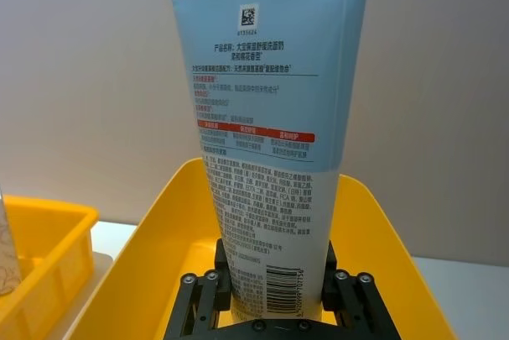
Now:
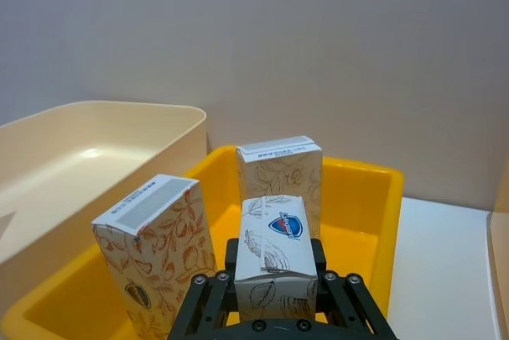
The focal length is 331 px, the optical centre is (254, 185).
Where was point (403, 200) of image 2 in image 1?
hidden
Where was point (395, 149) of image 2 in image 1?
[124, 187]
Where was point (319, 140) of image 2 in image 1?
[60, 179]
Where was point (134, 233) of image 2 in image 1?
out of view
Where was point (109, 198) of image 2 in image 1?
out of view
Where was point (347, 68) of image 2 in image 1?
[70, 118]
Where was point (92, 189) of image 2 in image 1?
out of view
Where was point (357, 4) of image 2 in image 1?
[67, 67]
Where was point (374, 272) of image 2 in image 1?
[2, 305]
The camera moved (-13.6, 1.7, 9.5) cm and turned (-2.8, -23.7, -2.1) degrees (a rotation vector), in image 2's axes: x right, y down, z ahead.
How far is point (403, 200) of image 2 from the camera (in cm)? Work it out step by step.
Match in image 1: hidden, so can't triangulate
Depth by eye ~ 37.2 cm
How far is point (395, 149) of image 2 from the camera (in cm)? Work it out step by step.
Match in image 1: (124, 187)
Lens distortion: small
With the camera's turn undone = (124, 187) rotated by (2.8, 23.7, 2.1) degrees = (267, 169)
Disparity in x = 267 - 395 = -128 px
Pixels from centre = 267 - 254 = 13 px
Depth = (focal length * move right - pixels from centre * move ahead) / disparity = (331 * (-13.6) - 13 * 9.5) / (-128) = (-4501.6 - 123.5) / (-128) = -4625.1 / (-128) = 36.1 cm
